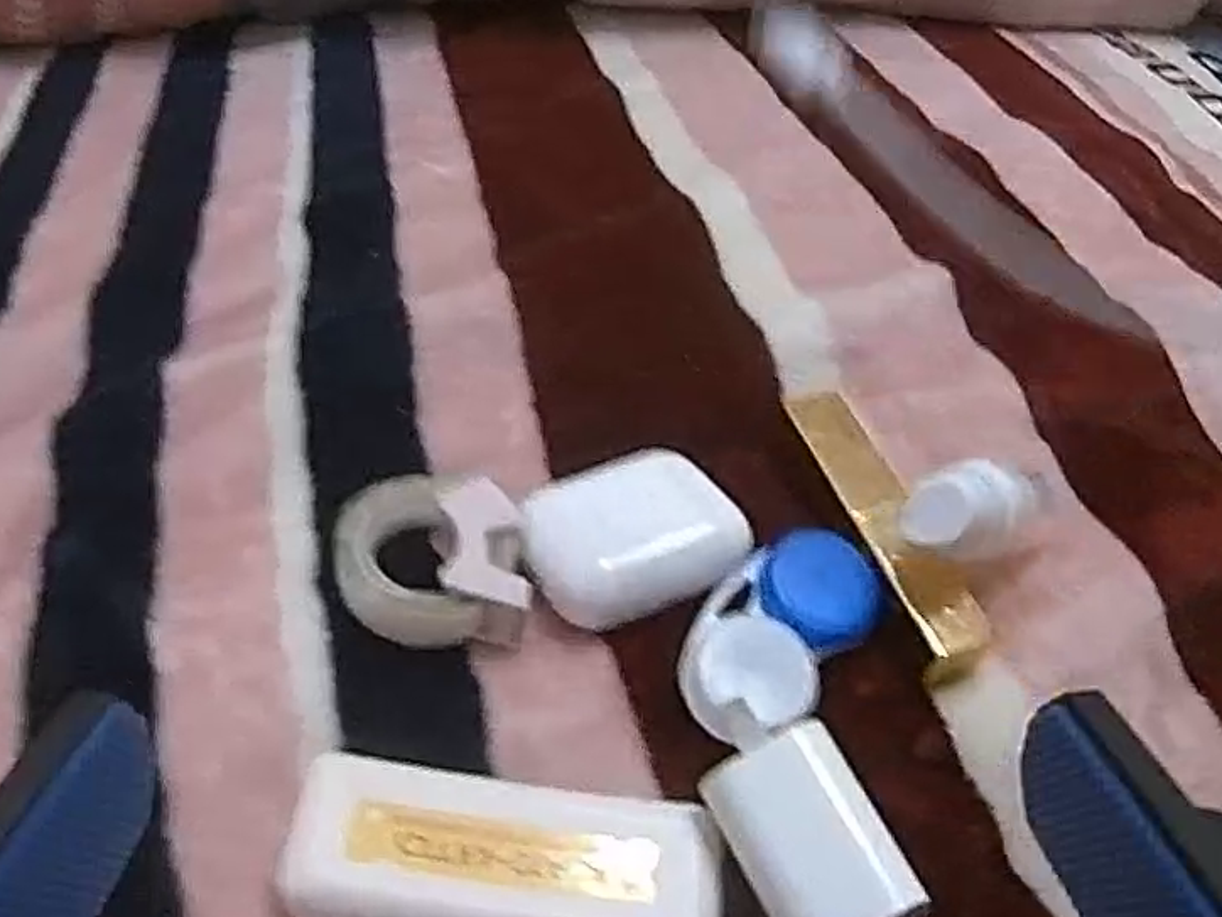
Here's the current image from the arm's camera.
(1) For the tape roll at (x=412, y=585) to reach the location of the earbud case at (x=637, y=534), what distances along the camera's left/right, up/down and forward/back are needed? [centimeters] Positive means right and up and forward. Format: JSON
Solution: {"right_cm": 5.3, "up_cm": 1.2, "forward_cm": 0.5}
(2) Is the earbud case at (x=637, y=534) narrow enough for a 2 centimeters grip? Format: JSON
Solution: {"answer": false}
